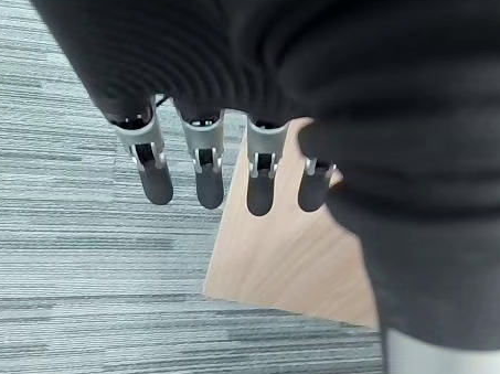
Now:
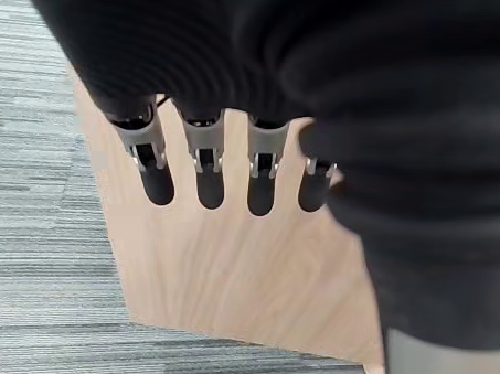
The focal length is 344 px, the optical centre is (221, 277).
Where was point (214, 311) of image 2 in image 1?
[283, 289]
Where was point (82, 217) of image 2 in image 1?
[136, 191]
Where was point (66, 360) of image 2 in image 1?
[145, 326]
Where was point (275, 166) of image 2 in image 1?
on the gripper
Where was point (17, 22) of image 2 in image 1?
out of view
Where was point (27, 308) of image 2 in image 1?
[101, 279]
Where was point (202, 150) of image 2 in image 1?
on the gripper
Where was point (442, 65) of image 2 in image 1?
on the gripper
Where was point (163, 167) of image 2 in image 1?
on the gripper
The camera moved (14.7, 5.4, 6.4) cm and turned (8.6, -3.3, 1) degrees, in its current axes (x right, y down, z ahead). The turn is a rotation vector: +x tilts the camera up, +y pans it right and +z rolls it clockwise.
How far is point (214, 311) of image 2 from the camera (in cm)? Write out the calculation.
Match in image 1: (283, 289)
Lens distortion: small
Corrected for the turn = (283, 289) rotated by (-8.6, 3.3, -1) degrees = (306, 341)
Shift in x = 306 - 214 = 92 px
Pixels from centre = 306 - 221 = 85 px
Depth = (focal length · move right - pixels from centre · move ahead) / shift = (344 · 14.7 - 85 · 6.4) / 92 = (5056.8 - 544) / 92 = 4512.8 / 92 = 49.1 cm
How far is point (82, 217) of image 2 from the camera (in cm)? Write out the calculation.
Match in image 1: (136, 191)
Lens distortion: small
Corrected for the turn = (136, 191) rotated by (-8.6, 3.3, -1) degrees = (158, 246)
Shift in x = 158 - 82 = 76 px
Pixels from centre = 158 - 221 = -63 px
Depth = (focal length · move right - pixels from centre · move ahead) / shift = (344 · 14.7 - (-63) · 6.4) / 76 = (5056.8 - (-403.2)) / 76 = 5460 / 76 = 71.8 cm
